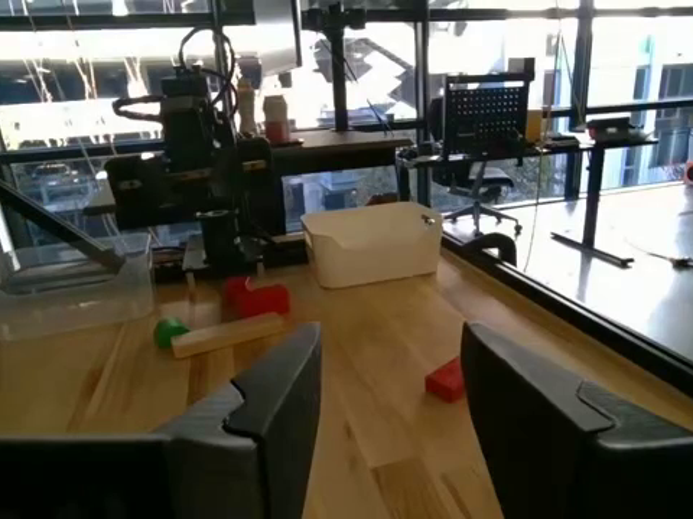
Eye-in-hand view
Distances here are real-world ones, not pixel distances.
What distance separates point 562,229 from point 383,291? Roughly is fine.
3451 millimetres
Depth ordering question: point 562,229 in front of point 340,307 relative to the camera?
nope
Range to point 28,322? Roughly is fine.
556 millimetres
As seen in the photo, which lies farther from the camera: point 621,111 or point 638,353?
point 621,111
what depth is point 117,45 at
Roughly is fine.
2954 millimetres
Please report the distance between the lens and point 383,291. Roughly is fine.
645 millimetres
